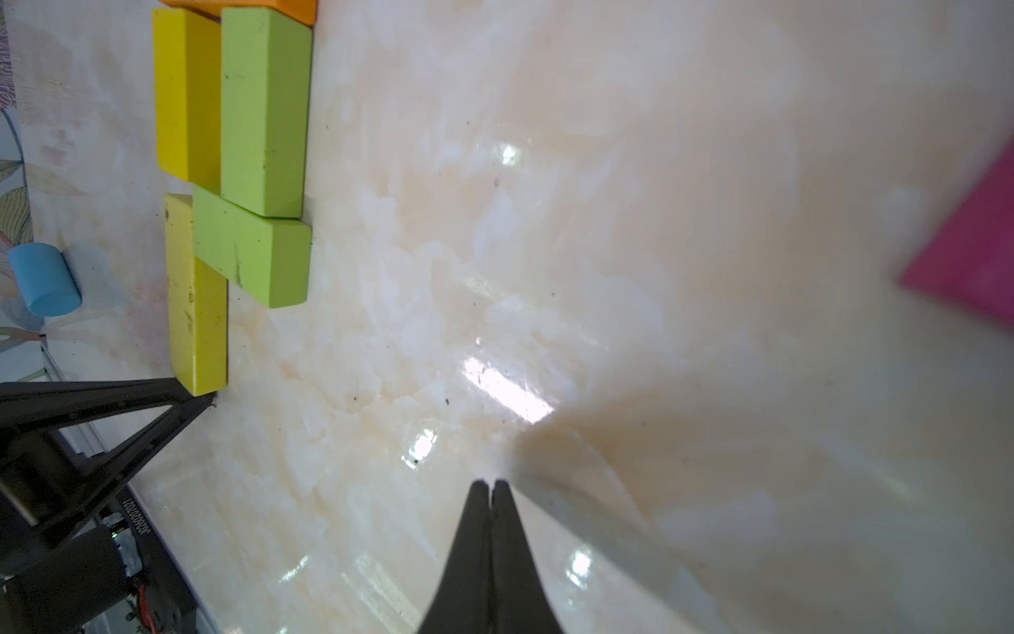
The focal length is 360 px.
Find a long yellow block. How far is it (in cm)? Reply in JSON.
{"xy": [198, 289], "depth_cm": 16.4}
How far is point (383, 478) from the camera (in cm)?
13.3
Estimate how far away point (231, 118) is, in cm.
12.6
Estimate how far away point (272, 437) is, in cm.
17.2
